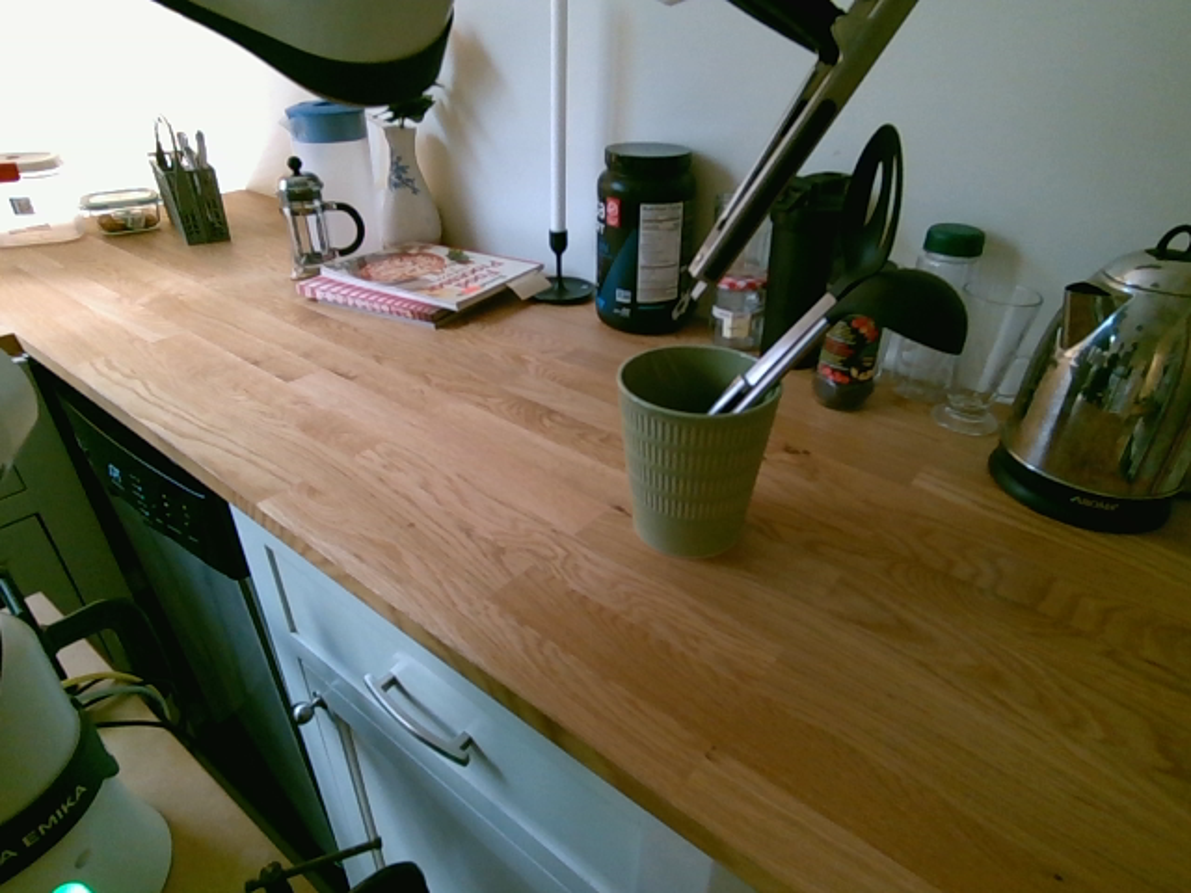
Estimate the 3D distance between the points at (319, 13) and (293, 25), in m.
0.01
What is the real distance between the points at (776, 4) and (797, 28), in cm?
2.0
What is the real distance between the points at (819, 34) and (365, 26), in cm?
27.4
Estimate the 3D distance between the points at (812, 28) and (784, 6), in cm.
2.4
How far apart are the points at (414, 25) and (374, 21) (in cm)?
1.9
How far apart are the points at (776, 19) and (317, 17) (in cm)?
26.8
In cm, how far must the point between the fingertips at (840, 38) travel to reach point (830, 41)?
1.4
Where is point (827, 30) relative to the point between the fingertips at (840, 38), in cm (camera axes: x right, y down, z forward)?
-1.2, 0.2, -1.2
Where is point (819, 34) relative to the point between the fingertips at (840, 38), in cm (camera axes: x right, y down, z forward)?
-1.7, 0.5, -1.3
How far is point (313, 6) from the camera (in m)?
0.32
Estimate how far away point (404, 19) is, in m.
0.34
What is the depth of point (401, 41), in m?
0.34
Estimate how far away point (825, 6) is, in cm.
43.8
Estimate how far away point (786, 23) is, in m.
0.44
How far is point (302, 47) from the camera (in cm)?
33.4
